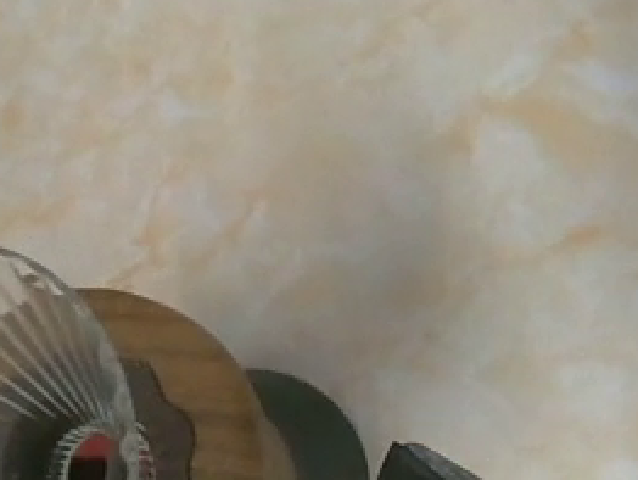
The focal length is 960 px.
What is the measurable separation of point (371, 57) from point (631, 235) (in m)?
0.120

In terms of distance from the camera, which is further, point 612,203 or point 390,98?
point 390,98

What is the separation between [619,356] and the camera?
35.5 cm

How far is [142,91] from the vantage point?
42.3 centimetres

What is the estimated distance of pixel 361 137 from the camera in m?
0.394

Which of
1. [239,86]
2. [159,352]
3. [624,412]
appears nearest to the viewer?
[159,352]

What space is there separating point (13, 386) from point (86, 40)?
232mm

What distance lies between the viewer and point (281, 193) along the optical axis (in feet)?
1.304

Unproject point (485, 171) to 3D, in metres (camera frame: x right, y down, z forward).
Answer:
(0.061, -0.025, 0.380)

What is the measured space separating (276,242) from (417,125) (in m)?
0.071

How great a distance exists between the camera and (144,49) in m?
0.427

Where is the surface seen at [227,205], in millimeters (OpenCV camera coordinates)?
(-39, -14, 402)

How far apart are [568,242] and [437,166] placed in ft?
0.183

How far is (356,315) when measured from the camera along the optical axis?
1.245 feet

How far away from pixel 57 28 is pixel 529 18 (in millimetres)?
206

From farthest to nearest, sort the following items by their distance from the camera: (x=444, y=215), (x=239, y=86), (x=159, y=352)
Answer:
1. (x=239, y=86)
2. (x=444, y=215)
3. (x=159, y=352)

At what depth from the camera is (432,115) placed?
38.9 cm

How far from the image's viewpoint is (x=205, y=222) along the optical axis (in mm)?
403

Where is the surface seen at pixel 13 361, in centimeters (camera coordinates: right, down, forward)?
(-8.0, 3.2, 24.0)

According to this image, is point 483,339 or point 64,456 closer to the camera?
point 64,456

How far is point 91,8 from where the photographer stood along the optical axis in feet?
1.437

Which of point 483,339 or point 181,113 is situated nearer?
point 483,339

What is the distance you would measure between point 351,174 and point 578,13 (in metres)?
0.100
